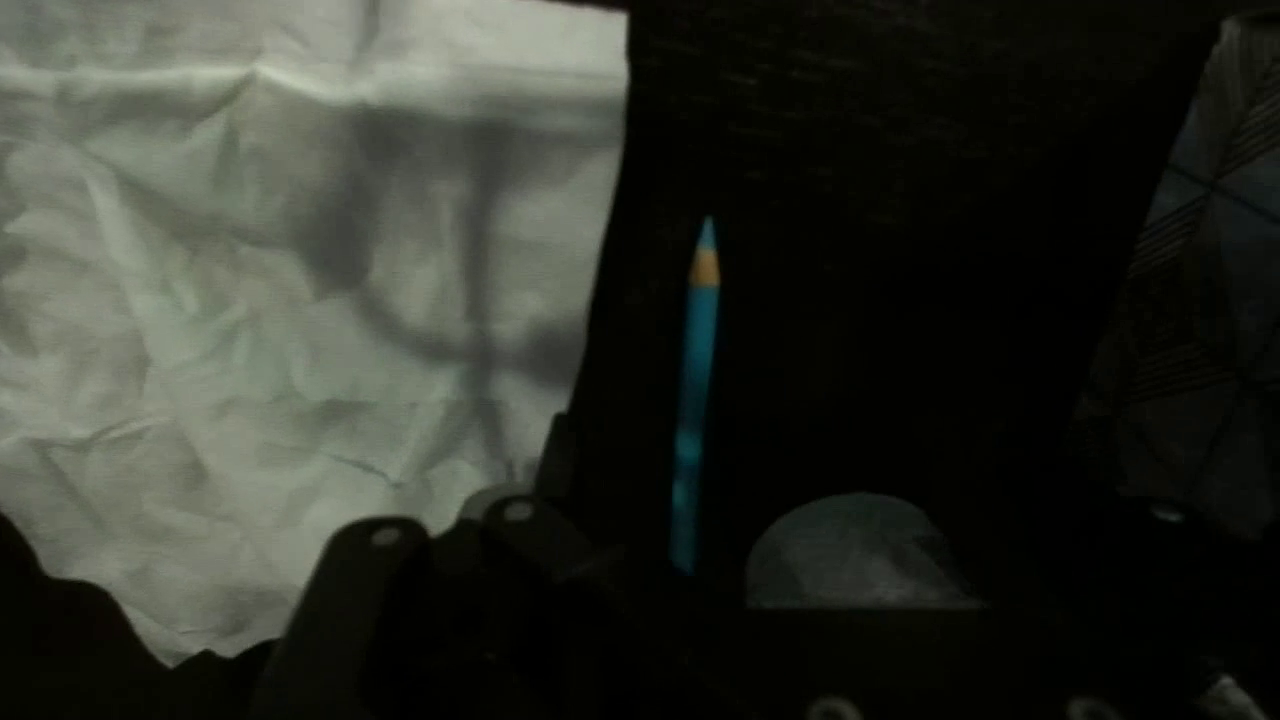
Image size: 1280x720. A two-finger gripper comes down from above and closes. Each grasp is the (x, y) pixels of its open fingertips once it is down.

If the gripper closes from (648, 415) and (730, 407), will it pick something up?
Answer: Yes

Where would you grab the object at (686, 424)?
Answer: [[633, 428], [745, 425]]

